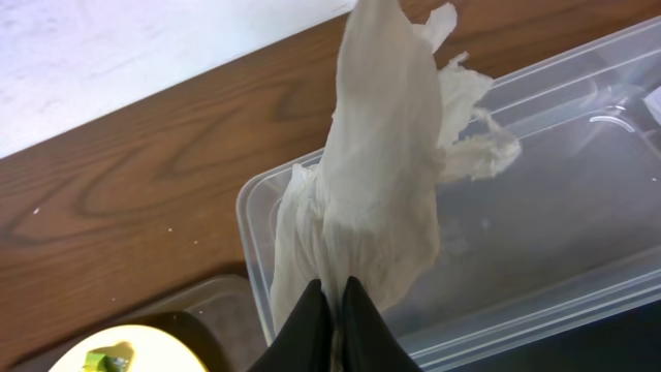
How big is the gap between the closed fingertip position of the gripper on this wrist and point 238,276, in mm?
222

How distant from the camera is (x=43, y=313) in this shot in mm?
327

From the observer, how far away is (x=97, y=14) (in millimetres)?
292

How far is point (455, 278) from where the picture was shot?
10.31 inches

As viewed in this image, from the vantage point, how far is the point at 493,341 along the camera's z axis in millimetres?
163

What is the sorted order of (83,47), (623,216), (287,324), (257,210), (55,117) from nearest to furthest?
(287,324), (257,210), (623,216), (83,47), (55,117)

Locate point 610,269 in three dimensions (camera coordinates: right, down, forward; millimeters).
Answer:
(207, 62, 242)

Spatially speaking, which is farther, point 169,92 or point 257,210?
point 169,92

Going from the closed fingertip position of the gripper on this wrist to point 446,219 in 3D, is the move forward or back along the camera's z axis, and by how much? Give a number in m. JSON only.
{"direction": "forward", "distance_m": 0.183}

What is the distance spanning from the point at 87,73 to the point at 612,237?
492 millimetres

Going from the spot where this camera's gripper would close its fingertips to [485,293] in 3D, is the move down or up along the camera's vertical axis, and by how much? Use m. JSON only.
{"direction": "down", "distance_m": 0.049}

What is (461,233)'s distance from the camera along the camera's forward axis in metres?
0.272

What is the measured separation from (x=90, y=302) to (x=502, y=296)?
1.210 feet

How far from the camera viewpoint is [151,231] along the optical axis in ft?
1.091

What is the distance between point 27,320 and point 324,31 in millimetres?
424

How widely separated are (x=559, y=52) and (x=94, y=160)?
493 mm

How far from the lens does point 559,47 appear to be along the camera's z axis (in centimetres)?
30.9

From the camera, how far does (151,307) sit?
11.88 inches

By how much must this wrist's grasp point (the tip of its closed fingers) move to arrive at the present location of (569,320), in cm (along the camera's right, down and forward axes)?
(12.0, 3.2, 6.9)

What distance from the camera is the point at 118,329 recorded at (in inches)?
10.99

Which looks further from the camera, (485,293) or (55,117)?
(55,117)

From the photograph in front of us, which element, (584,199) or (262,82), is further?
(262,82)

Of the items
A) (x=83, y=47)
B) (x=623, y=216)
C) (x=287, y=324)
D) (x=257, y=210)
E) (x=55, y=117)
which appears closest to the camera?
(x=287, y=324)

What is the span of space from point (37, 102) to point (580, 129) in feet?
1.722

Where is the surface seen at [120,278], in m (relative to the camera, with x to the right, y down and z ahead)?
(-0.201, 0.091, 0.323)

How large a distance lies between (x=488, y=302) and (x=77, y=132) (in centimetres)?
46.7

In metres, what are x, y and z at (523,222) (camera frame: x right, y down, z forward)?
(0.155, 0.030, 0.264)
